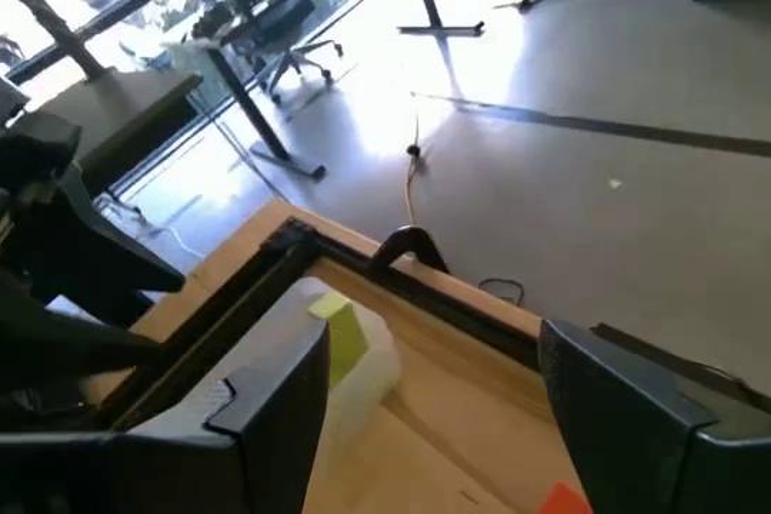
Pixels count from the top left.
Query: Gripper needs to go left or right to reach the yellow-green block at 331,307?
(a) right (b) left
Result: (b)
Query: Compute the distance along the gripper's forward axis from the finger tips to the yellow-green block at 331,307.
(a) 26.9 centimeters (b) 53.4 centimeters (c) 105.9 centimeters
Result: (a)
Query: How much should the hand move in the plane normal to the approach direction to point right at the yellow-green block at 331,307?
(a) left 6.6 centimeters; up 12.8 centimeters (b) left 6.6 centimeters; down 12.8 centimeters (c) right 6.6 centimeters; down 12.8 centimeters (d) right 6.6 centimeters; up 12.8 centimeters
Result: (b)
